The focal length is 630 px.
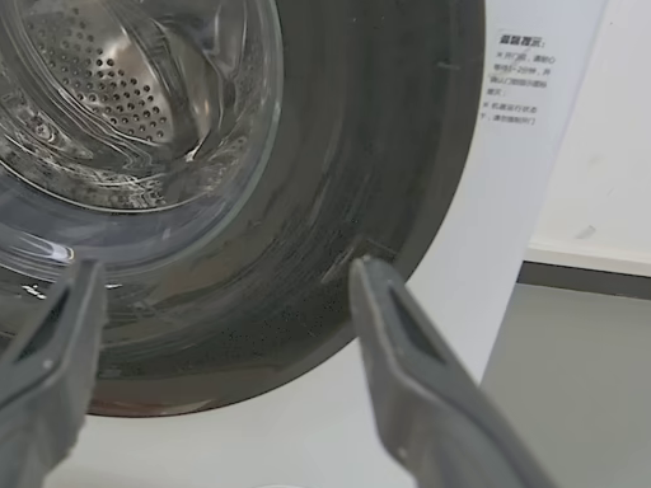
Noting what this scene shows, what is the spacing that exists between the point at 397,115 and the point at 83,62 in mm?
228

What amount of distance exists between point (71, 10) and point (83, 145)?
9.6 centimetres

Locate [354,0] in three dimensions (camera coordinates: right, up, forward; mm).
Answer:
(12, 114, 300)

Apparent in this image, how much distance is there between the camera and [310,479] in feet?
1.726

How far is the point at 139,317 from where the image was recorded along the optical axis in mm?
425

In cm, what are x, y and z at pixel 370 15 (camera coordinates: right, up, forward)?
(2.0, 10.7, 30.0)

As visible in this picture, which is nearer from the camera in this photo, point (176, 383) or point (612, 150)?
point (176, 383)

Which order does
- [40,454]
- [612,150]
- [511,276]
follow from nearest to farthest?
1. [40,454]
2. [511,276]
3. [612,150]

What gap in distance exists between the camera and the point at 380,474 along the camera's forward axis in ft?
1.686

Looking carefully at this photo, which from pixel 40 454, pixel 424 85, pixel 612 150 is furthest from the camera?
pixel 612 150

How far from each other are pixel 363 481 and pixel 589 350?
1.931 feet

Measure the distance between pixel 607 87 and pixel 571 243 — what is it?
255 mm

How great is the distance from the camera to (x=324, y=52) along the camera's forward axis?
0.321 meters

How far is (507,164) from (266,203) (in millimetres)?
138

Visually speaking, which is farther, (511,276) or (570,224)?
(570,224)

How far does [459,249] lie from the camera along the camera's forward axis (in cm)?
40.5

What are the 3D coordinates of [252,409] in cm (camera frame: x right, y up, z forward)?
(-5.8, -13.0, 49.0)

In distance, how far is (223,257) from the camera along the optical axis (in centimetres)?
40.4

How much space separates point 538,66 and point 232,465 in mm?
381

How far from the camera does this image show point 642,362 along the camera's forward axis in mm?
981

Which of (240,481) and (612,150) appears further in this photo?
(612,150)

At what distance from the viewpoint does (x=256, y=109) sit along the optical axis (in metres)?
0.373

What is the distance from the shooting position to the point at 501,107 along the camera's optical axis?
358mm
